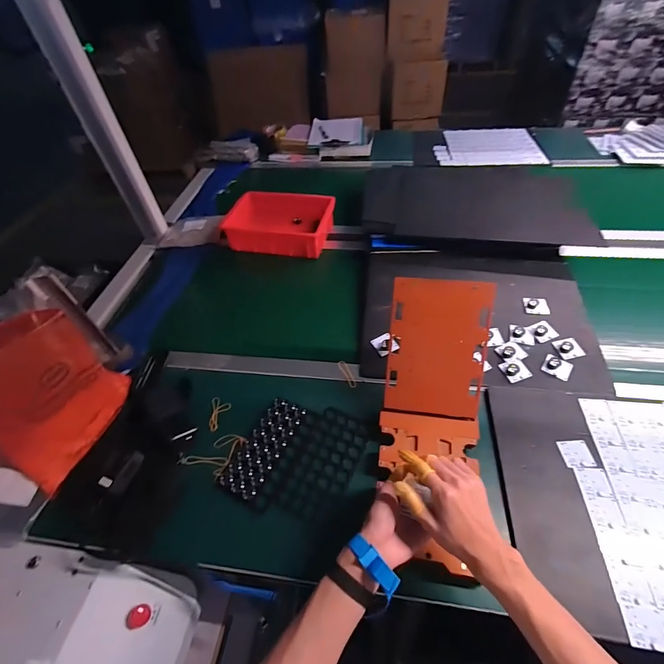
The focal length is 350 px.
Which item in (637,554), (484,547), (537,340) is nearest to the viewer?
(484,547)

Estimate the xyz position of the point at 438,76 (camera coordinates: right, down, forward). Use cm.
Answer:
(64.8, -155.0, 211.7)

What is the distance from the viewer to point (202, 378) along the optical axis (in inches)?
28.29

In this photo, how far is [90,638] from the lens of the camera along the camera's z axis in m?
0.50

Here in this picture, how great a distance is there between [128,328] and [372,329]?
578 millimetres

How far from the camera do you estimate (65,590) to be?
52.7cm

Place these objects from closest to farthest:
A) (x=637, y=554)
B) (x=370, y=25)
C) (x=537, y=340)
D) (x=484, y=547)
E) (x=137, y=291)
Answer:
1. (x=484, y=547)
2. (x=637, y=554)
3. (x=537, y=340)
4. (x=137, y=291)
5. (x=370, y=25)

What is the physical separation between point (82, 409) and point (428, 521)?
1.967 ft

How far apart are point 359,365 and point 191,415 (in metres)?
0.35

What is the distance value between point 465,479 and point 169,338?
2.532ft

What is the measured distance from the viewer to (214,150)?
51.52 inches

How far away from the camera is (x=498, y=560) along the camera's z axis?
392mm

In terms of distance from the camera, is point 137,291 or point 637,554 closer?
point 637,554

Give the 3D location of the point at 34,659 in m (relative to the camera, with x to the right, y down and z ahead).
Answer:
(-0.400, 0.441, 0.471)

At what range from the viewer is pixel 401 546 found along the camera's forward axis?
0.44 metres

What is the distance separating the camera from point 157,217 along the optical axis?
104.7 centimetres

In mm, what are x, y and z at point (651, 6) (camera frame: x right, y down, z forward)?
(1388, -1412, 1517)

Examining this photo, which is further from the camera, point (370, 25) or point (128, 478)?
point (370, 25)

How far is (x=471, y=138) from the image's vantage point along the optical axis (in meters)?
1.35

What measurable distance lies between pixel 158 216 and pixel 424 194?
79.5cm

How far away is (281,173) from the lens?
4.406 feet

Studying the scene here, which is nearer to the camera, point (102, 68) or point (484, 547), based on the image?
point (484, 547)

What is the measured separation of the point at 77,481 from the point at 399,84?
2564mm
